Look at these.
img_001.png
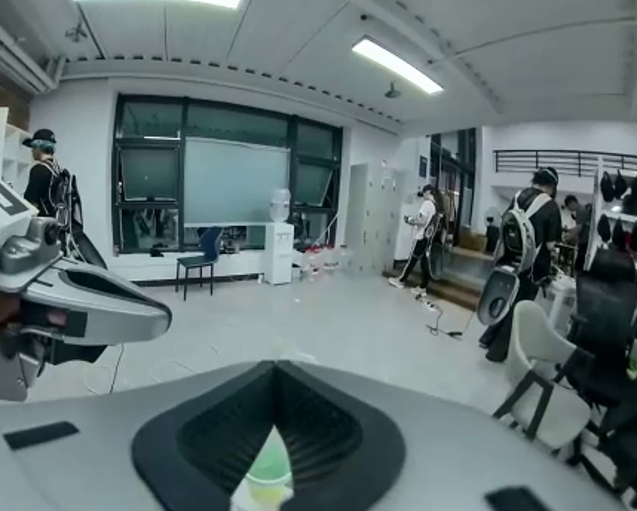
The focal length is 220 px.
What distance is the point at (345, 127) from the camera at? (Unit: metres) Roughly 3.67 m
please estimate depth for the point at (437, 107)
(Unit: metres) Roughly 3.08 m
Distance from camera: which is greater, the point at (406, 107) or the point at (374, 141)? The point at (374, 141)
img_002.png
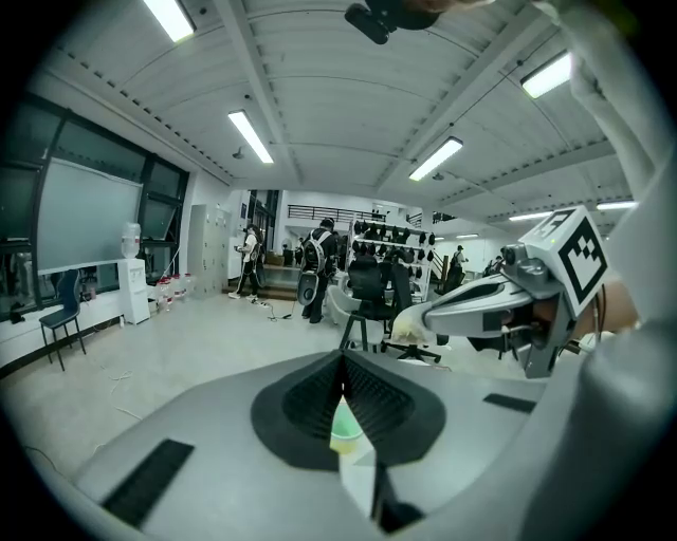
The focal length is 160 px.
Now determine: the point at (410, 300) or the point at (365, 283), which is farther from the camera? The point at (365, 283)
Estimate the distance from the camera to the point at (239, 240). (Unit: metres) Roughly 3.81 m
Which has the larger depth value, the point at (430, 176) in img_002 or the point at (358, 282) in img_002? The point at (430, 176) in img_002
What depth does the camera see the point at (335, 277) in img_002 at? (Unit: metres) Roughly 2.27 m
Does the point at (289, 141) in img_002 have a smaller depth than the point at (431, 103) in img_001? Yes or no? Yes
